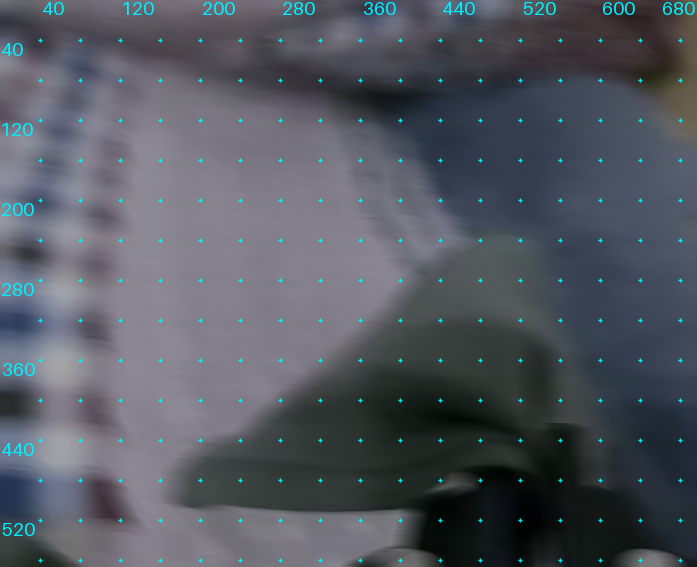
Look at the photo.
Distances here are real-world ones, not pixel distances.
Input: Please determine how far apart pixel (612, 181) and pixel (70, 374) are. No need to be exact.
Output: About 52 centimetres.
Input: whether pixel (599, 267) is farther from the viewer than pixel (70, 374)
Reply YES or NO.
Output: YES.
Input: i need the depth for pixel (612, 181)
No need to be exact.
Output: About 58 centimetres.
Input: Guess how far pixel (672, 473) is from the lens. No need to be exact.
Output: About 38 centimetres.
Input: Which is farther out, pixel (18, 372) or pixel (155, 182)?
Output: Pixel (155, 182).
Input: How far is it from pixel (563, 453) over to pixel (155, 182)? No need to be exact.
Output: About 41 centimetres.
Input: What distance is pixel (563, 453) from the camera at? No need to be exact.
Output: About 10 centimetres.
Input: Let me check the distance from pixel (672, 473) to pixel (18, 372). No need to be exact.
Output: About 42 centimetres.
